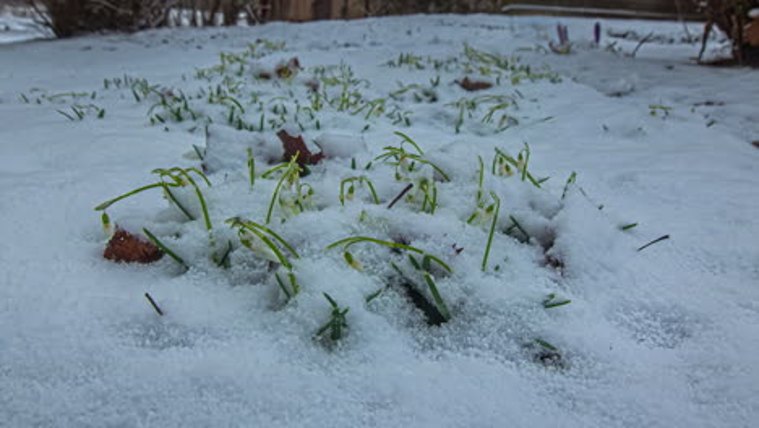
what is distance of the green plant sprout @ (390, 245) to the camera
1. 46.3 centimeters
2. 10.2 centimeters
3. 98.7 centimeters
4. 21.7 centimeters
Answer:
1
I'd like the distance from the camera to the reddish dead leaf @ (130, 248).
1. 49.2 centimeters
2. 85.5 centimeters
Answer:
1
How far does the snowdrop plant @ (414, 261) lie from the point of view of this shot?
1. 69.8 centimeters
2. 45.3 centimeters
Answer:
2
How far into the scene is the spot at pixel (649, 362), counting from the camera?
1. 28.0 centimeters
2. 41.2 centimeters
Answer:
2
